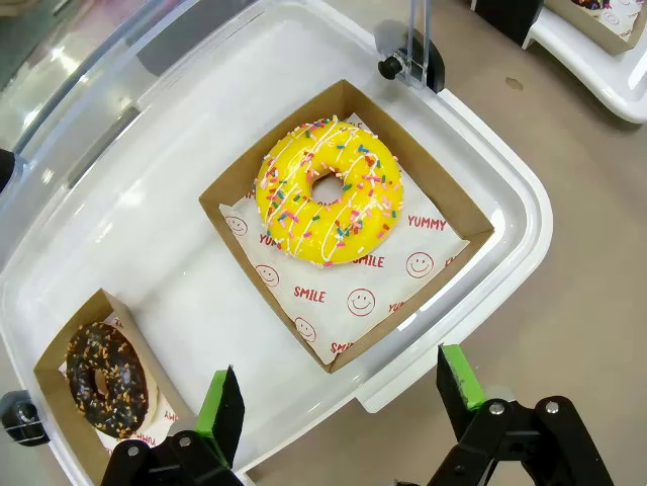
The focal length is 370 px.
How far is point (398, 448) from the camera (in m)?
0.224
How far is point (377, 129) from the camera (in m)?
0.239
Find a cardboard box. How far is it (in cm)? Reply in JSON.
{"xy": [342, 100], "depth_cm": 23.9}
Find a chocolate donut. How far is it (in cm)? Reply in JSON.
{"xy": [106, 374], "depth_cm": 22.7}
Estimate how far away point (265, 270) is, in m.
0.251
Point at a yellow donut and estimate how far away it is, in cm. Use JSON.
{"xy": [340, 232], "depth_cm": 21.1}
